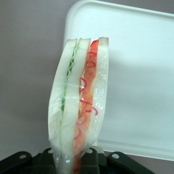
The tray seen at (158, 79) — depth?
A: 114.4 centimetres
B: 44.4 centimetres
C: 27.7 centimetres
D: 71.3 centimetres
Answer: C: 27.7 centimetres
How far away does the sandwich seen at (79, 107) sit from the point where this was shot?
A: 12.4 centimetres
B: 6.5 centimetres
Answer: A: 12.4 centimetres
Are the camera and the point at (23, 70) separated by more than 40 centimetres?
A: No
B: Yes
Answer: A: No
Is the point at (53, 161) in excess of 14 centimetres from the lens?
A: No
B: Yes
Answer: A: No
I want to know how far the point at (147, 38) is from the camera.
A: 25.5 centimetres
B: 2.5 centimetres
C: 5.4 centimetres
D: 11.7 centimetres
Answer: A: 25.5 centimetres
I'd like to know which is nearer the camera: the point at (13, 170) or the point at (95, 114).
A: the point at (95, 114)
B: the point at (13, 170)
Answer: B: the point at (13, 170)
